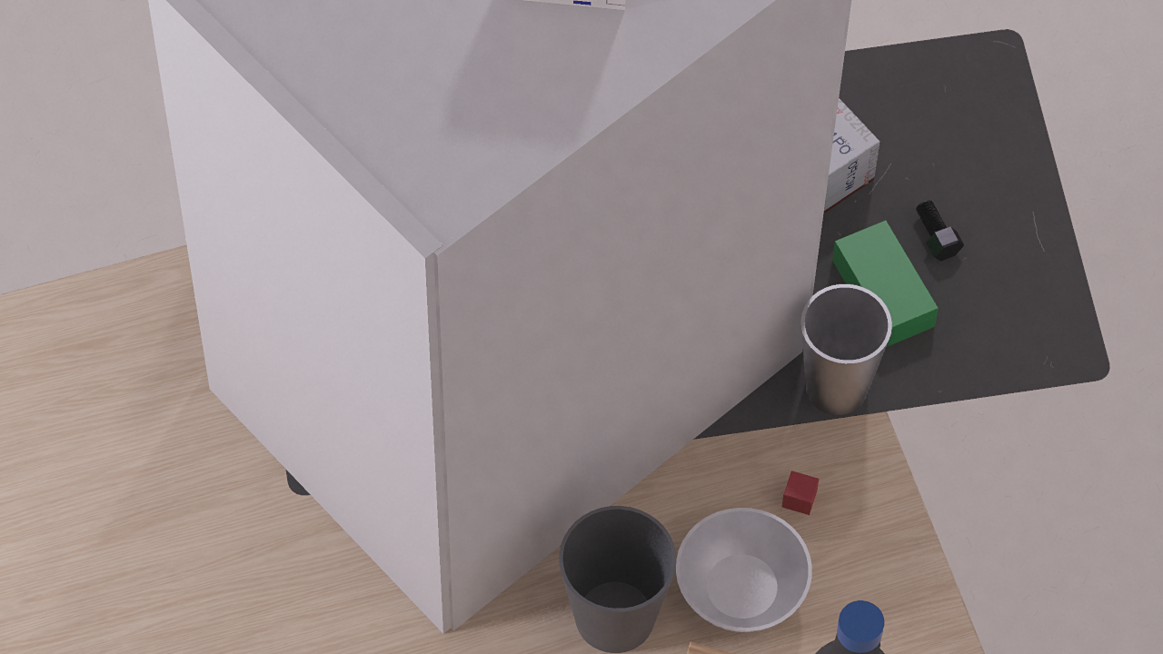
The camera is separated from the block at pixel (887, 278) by 10 feet.
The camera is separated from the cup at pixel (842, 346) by 10 feet.
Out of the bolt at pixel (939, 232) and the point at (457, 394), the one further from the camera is the bolt at pixel (939, 232).
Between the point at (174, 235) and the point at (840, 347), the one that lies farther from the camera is the point at (174, 235).
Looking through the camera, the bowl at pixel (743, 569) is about 10 feet away.
